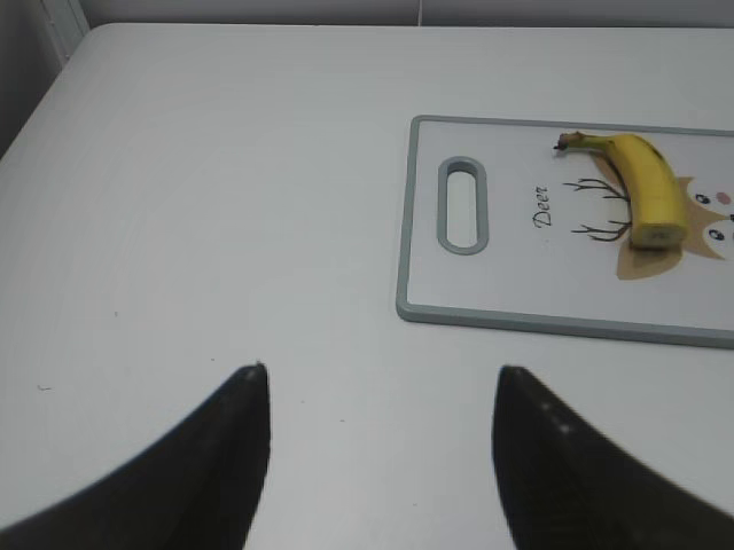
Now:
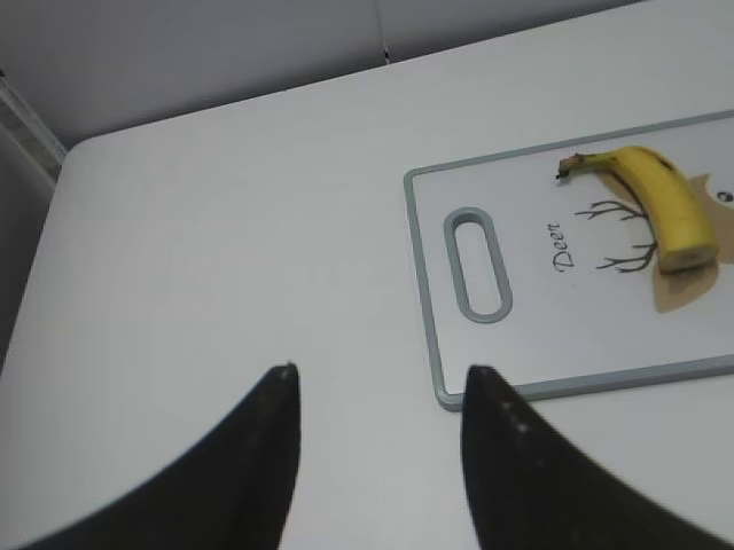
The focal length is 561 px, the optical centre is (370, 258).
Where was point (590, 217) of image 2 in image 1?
[576, 189]
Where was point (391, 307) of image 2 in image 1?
[372, 225]
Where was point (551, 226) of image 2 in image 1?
[538, 188]
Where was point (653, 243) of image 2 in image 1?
[628, 222]
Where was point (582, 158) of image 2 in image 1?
[581, 137]
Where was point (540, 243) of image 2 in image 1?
[525, 201]
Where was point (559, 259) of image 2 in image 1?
[539, 217]
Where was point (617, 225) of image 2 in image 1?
[599, 201]
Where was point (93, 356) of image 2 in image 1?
[69, 205]
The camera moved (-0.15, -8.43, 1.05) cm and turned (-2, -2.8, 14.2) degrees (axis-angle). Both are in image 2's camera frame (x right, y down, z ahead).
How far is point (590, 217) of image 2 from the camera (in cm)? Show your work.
Same point in image 1: (576, 189)
Lens distortion: small
Without the rotation = (576, 189) rotated by (2, 2.8, -14.2) degrees = (582, 115)
Shift in y = 115 - 217 = -102 px
Pixels from centre = 115 - 258 = -143 px
Depth = (focal length * move down - pixels from centre * move ahead) / shift = (561 * (-8.43) - (-143) * 1.05) / (-102) = (-4729.23 - (-150.15)) / (-102) = -4579.08 / (-102) = 44.9 cm
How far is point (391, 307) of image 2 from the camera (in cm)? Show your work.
Same point in image 1: (372, 225)
Lens distortion: small
Without the rotation = (372, 225) rotated by (2, 2.8, -14.2) degrees = (389, 203)
Shift in y = 203 - 307 = -104 px
Pixels from centre = 203 - 258 = -55 px
Depth = (focal length * move down - pixels from centre * move ahead) / shift = (561 * (-8.43) - (-55) * 1.05) / (-104) = (-4729.23 - (-57.75)) / (-104) = -4671.48 / (-104) = 44.9 cm
